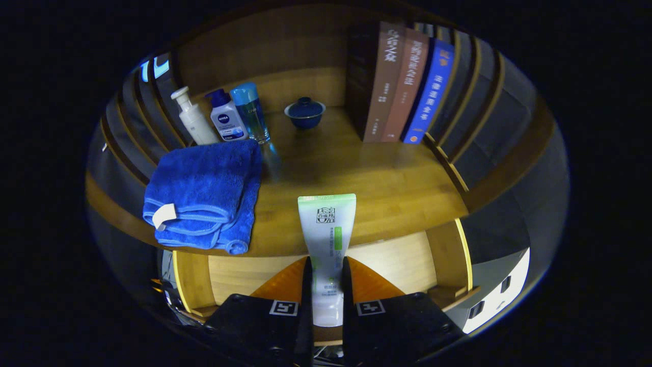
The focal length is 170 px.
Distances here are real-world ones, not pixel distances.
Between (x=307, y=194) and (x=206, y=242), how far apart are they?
6.30 inches

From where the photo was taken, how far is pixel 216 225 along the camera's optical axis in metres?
0.156

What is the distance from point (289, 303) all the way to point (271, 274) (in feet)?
0.826

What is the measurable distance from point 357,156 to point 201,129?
0.287 meters

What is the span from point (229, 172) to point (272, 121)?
21.8 cm

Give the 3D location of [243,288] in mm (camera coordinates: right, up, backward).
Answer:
(-170, -221, -238)

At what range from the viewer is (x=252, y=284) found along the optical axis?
246 millimetres

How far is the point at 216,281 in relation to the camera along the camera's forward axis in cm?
23.6

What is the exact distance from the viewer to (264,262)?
0.273 m

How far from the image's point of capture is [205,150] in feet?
0.622

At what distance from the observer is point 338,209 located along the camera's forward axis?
10.7 centimetres

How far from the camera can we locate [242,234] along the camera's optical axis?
0.169m

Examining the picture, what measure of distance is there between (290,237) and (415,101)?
295 mm

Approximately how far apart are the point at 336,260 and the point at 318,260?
15 millimetres

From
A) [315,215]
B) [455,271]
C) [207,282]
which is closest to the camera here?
[315,215]

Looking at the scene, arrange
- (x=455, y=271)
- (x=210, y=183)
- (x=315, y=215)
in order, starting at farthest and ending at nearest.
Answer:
1. (x=455, y=271)
2. (x=210, y=183)
3. (x=315, y=215)

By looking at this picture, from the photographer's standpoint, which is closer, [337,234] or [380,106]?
[337,234]

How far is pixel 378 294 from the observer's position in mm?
71

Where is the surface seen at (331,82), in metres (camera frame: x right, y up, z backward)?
(0.004, 0.277, -0.299)

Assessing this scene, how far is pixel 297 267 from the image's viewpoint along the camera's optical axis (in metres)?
0.112

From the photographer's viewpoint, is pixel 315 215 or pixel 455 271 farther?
pixel 455 271

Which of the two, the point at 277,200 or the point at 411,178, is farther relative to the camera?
the point at 411,178

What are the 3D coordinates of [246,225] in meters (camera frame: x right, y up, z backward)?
(-0.100, -0.048, -0.178)
